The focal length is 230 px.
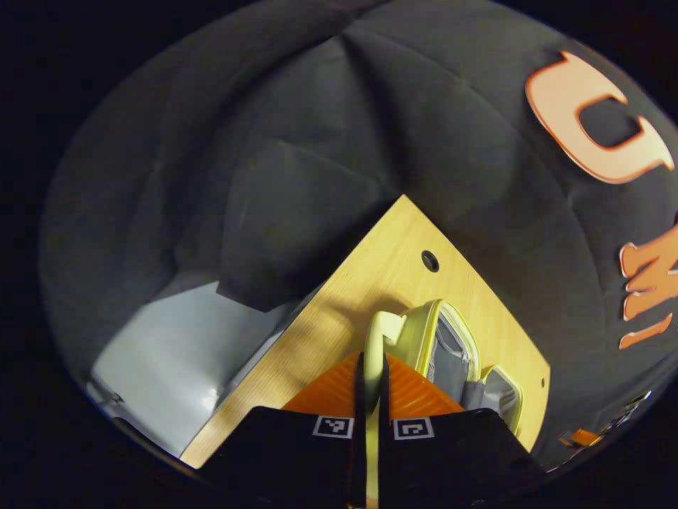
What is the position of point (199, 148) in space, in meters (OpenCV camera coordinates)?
(-0.372, -0.304, 0.438)

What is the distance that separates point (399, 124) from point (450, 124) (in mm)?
117

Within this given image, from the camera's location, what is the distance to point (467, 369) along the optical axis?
10.66 inches

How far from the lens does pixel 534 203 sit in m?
0.347

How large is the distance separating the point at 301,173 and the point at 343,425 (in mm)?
634

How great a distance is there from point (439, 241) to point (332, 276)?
35.9cm

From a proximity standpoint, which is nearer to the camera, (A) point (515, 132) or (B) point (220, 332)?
(A) point (515, 132)

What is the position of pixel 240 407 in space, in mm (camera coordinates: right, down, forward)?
(-107, 168, 159)

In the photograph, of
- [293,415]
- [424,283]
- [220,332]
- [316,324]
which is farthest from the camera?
[220,332]

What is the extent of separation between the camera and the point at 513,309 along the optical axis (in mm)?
575

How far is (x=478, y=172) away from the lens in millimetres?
393

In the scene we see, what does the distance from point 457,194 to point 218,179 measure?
670mm

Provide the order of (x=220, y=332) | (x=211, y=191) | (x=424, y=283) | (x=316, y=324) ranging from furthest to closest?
(x=220, y=332)
(x=211, y=191)
(x=424, y=283)
(x=316, y=324)

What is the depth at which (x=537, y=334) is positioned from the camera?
0.536 m

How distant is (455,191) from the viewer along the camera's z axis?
0.462 meters

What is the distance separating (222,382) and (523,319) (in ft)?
4.172

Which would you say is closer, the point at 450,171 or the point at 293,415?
the point at 293,415

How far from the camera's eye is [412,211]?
0.541 m

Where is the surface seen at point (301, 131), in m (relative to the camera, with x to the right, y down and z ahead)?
(-0.108, -0.357, 0.499)

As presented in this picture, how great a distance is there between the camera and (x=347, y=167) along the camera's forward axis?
0.564 m

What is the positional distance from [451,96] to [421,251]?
0.393m

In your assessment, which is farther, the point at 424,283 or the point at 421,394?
the point at 424,283

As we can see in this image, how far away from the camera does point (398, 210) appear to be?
0.513 meters
